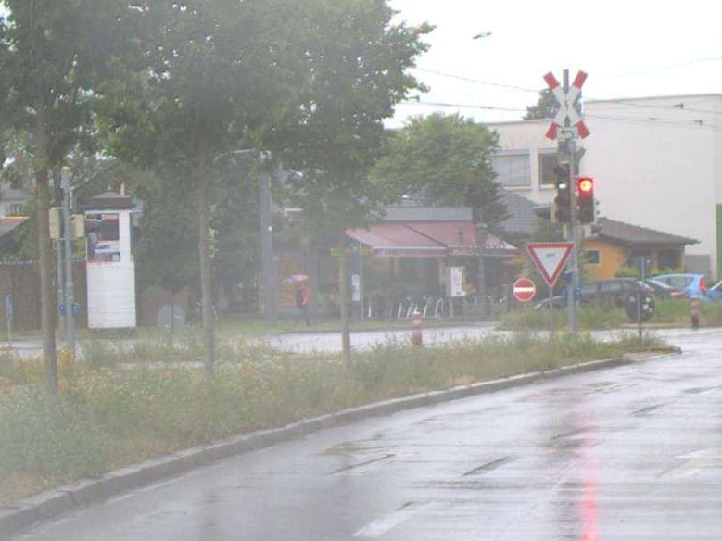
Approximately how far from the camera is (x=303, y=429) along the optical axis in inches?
1202

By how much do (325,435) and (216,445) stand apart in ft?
13.7

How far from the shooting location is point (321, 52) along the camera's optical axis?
32821 mm

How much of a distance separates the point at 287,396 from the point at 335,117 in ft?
22.4

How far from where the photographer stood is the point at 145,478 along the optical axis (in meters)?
22.9

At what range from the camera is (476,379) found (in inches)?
1680

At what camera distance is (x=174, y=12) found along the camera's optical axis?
27.2m

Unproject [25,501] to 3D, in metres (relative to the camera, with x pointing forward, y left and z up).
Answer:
(20.30, 2.15, -1.47)

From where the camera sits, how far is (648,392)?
175ft

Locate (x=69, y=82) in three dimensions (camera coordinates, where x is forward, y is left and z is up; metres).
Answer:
(26.67, 2.46, 1.57)

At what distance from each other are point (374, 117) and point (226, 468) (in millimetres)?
14964

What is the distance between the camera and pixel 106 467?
22871 millimetres

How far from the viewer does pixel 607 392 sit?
53.4 m

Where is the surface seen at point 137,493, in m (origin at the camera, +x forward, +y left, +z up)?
(22.64, 1.59, -1.58)

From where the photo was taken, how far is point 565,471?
53.3 m
